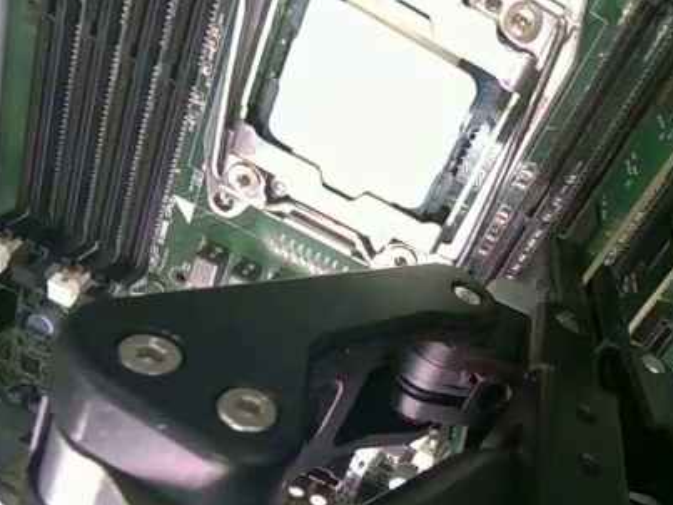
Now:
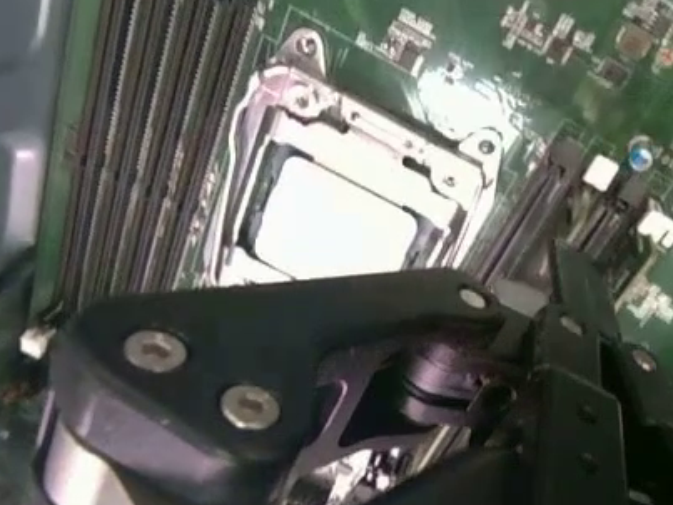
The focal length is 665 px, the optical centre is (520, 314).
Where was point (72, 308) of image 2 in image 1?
[42, 214]
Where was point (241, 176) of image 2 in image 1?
[252, 28]
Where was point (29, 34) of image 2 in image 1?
out of view
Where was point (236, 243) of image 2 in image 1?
[244, 121]
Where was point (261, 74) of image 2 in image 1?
out of view
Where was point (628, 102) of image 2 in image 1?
out of view
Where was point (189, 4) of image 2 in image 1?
out of view
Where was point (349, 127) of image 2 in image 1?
out of view
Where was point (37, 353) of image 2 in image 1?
out of view
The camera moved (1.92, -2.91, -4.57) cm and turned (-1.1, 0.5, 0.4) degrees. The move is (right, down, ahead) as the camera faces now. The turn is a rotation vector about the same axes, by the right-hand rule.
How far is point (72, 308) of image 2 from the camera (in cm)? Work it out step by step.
Same point in image 1: (42, 214)
Lens distortion: too large to triangulate
Estimated depth ≈ 23.3 cm
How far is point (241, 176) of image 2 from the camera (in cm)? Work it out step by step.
Same point in image 1: (252, 28)
Lens distortion: small
Corrected for the turn = (252, 28) rotated by (1.1, -0.5, -0.4) degrees = (241, 14)
Parallax in y = 14 - 176 = -162 px
Pixels from centre = 14 - 314 = -300 px
Depth = (focal length × move down - pixels from centre × move ahead) / parallax = (665 × (-2.91) - (-300) × (-4.57)) / (-162) = (-1935.15 - 1371) / (-162) = -3306.15 / (-162) = 20.4 cm
